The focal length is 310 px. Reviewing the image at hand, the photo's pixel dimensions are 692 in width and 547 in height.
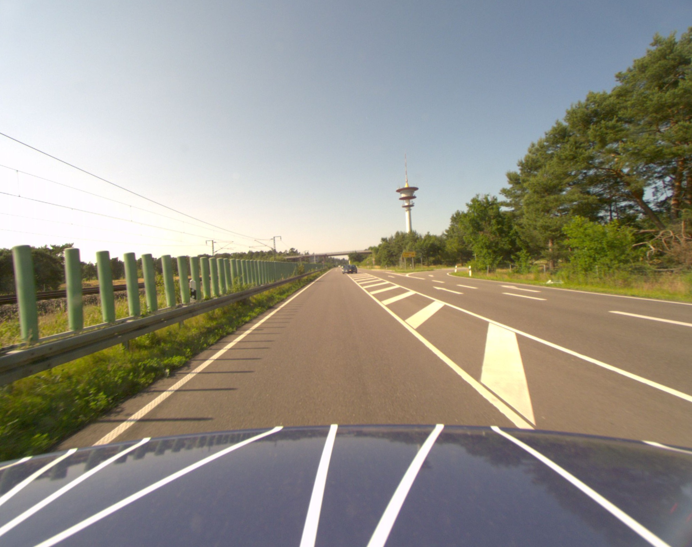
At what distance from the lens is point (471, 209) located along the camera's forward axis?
34.8 meters

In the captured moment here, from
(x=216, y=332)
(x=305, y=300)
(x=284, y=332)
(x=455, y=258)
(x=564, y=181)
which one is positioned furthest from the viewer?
(x=455, y=258)

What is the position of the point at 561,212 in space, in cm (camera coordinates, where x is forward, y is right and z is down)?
(2792, 1862, -529)

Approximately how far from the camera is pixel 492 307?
1131 cm

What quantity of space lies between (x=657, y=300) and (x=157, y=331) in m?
16.3

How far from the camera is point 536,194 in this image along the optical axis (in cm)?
3143

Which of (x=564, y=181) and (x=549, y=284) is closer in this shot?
(x=549, y=284)

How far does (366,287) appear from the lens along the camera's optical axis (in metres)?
21.7

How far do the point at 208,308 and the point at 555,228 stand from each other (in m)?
25.4

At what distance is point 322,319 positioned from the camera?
9.51 metres

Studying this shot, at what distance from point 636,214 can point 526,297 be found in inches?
939

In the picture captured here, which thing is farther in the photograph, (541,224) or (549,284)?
(541,224)

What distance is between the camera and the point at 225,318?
9.45m

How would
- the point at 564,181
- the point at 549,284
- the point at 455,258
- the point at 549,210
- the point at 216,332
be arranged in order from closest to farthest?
the point at 216,332, the point at 549,284, the point at 549,210, the point at 564,181, the point at 455,258

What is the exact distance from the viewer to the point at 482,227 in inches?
1334

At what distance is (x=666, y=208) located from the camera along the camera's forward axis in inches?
996

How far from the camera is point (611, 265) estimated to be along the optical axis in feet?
56.6

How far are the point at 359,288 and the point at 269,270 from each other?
20.4 feet

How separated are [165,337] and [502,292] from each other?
1534 centimetres

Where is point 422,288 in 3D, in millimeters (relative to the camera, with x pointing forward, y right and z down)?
(19747, 4696, 955)

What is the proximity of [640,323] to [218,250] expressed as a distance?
67.9 meters

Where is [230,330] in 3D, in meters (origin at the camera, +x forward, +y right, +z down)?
(7.99, -3.02, 1.47)

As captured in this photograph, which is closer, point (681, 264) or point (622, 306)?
point (622, 306)
